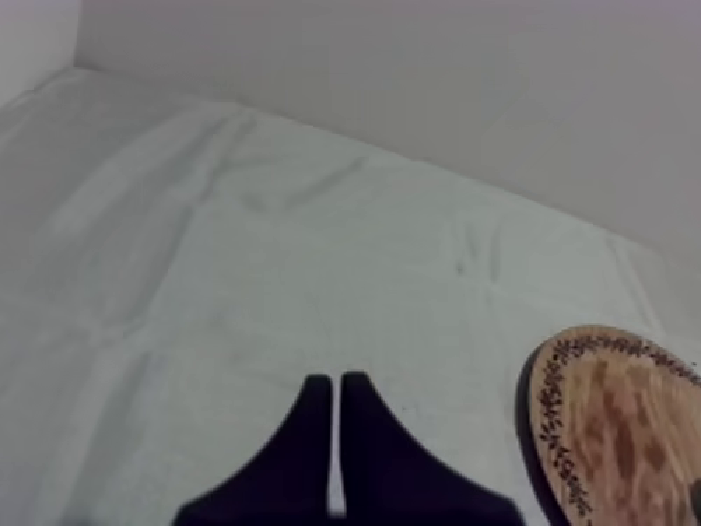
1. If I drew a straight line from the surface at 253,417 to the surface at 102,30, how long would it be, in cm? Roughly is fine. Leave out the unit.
57
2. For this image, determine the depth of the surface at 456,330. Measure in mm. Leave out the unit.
432
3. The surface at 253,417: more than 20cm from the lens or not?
yes
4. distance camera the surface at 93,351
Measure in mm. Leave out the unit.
318
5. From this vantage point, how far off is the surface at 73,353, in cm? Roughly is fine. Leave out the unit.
31
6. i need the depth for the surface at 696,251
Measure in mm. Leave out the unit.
697
